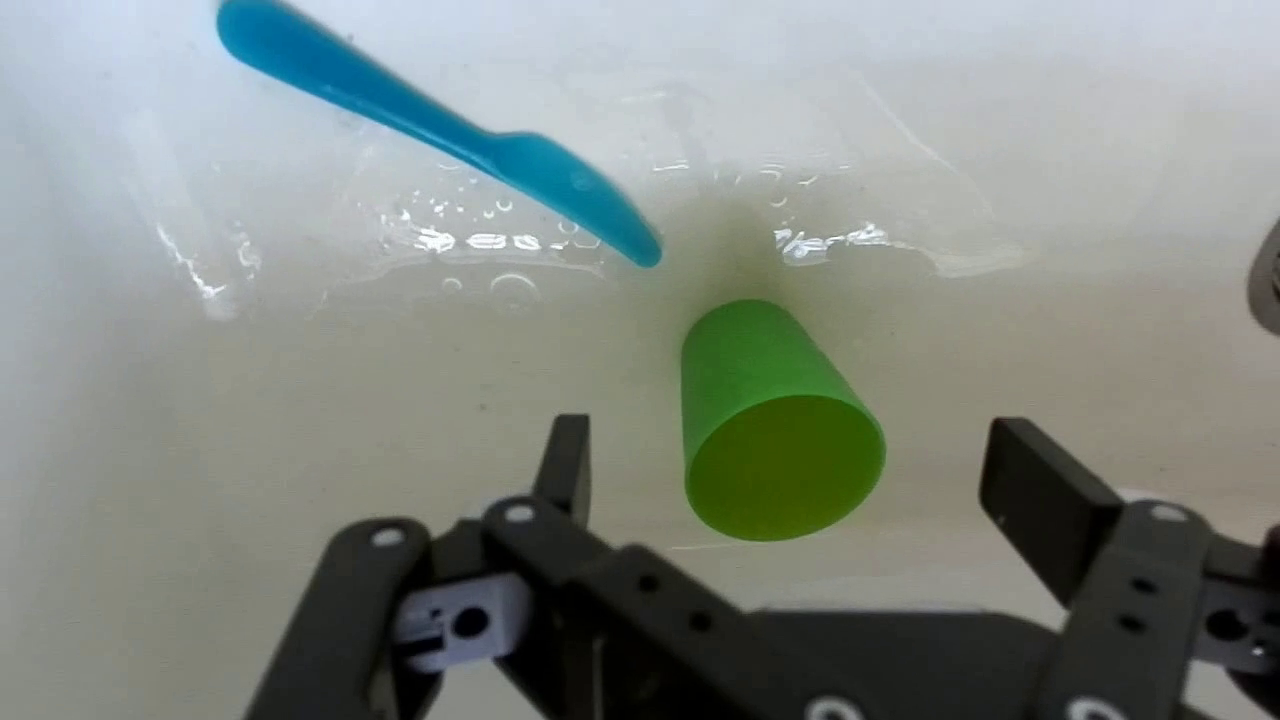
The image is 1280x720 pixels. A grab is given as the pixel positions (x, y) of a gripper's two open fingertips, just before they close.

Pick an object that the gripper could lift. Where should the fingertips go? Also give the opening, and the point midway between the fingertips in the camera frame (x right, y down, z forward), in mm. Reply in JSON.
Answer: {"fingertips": [[661, 452], [876, 383]], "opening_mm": 90, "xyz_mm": [49, 22, 296]}

